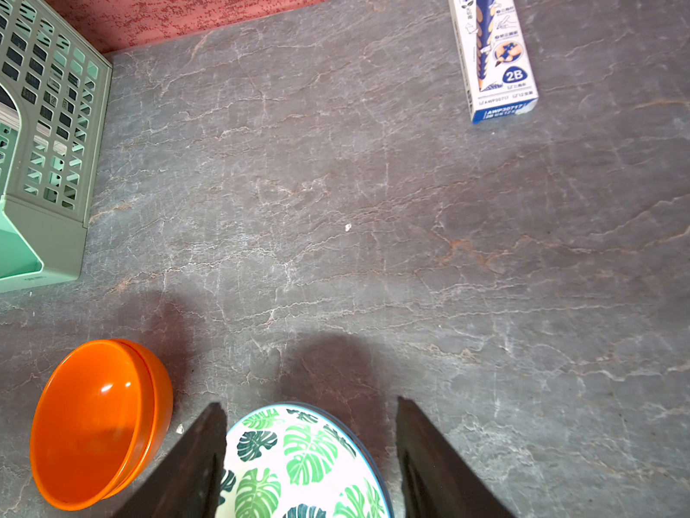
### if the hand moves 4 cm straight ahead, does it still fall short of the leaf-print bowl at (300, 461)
yep

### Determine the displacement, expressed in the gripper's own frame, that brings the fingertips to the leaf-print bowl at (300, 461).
left: 0.5 cm, then down: 14.1 cm, then forward: 6.8 cm

